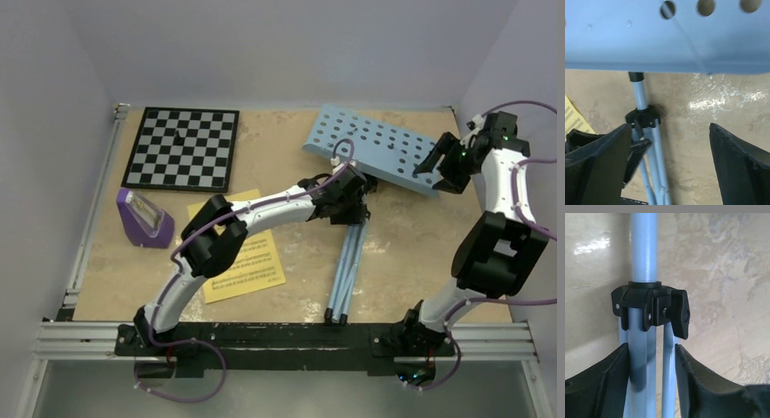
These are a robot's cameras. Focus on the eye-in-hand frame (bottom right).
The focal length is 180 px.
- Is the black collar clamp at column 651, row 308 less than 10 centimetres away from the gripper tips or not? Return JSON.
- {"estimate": true}
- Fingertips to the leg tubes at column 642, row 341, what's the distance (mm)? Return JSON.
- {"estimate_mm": 23}
